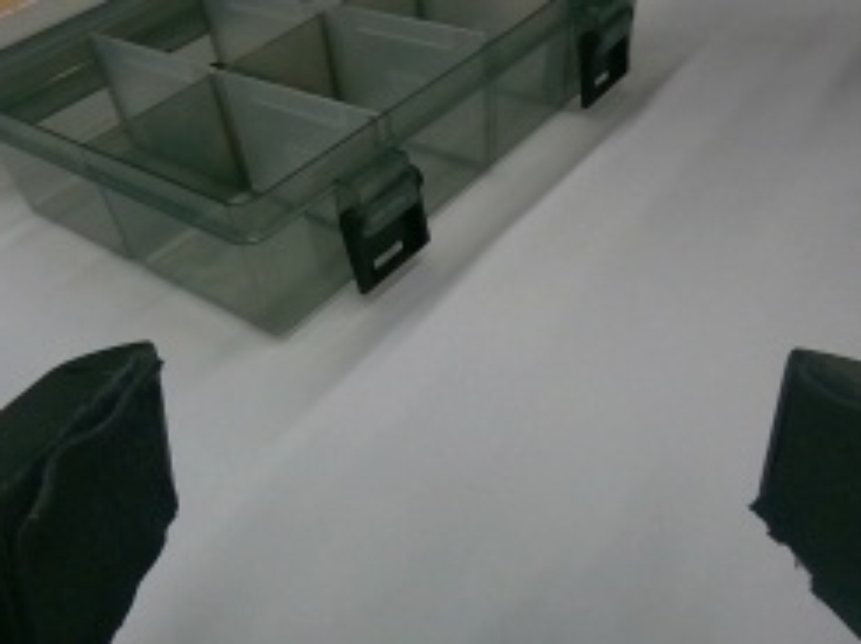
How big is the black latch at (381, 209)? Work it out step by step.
Real size ≈ 3.2 cm
Endpoints: (376, 161), (390, 276)
Size in pixels = √((390 - 376)² + (276 - 161)²) = 116 px
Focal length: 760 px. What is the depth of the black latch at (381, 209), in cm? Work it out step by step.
Distance from the camera = focal length × real size / size in pixels = 760 × 3.2 / 116 = 21.0 cm
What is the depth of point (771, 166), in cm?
23.5
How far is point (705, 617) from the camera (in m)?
0.14
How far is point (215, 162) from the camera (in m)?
0.23
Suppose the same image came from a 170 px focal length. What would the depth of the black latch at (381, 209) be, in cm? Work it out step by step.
Distance from the camera = focal length × real size / size in pixels = 170 × 3.2 / 116 = 4.7 cm
